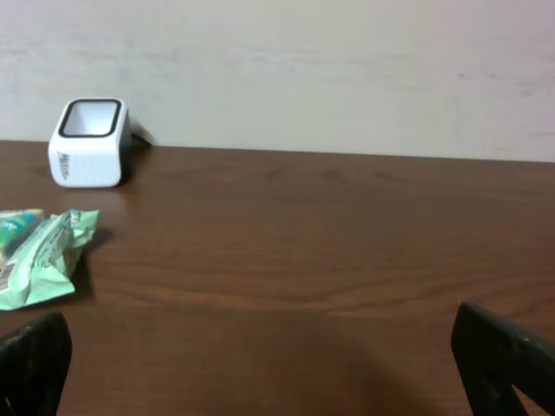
> What depth does the camera see the point at [478, 169] at? (in centimetres) Number only.
59.0
> How far back from the lens is the point at [399, 245]? (in centimetres) Number only.
41.0
> The point at [274, 202] to the point at [478, 169], how far? (in centimetres) Number only.
33.5
> Compute the depth of the point at [364, 322] in camera coordinates. (in centimetres) Number only.
31.4
> From where this photo was taken, how far away is the point at [545, 94]? (in centimetres) Number only.
57.9
> From the camera, how far is the point at [528, 145]? (in centimetres) Number only.
61.9
